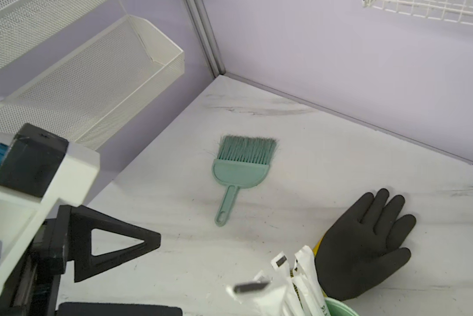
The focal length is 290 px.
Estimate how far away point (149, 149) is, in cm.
67.3
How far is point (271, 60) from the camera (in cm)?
67.8
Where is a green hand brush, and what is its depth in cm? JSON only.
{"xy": [244, 156], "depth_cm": 60.1}
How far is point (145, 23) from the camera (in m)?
0.547
